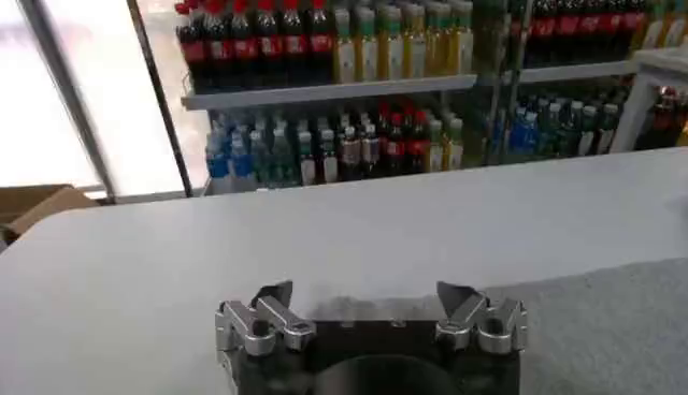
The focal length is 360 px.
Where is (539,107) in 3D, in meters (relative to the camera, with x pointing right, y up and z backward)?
(0.678, 0.329, -1.231)

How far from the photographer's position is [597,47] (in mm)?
1148

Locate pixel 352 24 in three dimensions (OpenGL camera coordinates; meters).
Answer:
(0.021, 0.528, -1.048)

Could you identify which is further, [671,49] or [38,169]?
[38,169]

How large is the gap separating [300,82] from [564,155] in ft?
3.246

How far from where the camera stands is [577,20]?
1093 millimetres

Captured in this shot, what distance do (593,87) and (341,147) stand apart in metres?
0.988

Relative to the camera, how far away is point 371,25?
1028mm

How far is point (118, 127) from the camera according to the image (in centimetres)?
166.4

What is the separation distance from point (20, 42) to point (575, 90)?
2.214 meters

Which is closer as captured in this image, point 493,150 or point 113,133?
point 493,150

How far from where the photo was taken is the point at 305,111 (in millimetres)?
1312

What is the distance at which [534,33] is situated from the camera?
1098 mm

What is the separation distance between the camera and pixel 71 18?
1.439 m

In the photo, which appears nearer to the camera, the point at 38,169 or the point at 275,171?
the point at 275,171

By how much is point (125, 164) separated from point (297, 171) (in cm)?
109.3

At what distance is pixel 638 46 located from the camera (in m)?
1.152

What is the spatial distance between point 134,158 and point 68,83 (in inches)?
15.93

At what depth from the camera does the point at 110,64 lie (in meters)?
1.533

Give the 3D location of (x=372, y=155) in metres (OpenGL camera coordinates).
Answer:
(0.092, 0.157, -1.186)

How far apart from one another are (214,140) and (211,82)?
7.85 inches
